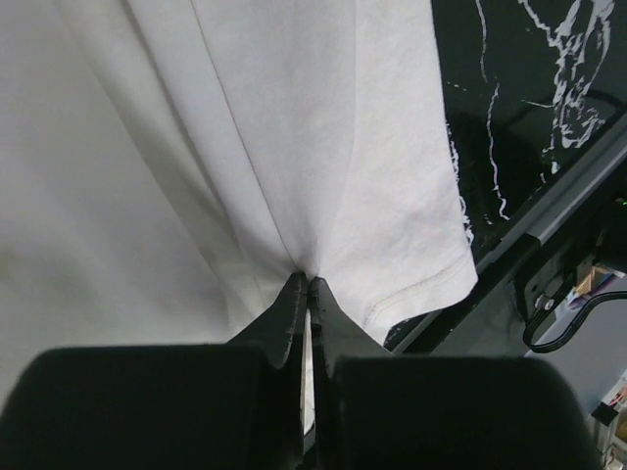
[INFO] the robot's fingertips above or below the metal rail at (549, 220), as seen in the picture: Below
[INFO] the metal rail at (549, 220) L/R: Right
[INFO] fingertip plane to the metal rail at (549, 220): 10.4 centimeters
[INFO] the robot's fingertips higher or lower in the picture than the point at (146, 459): Higher
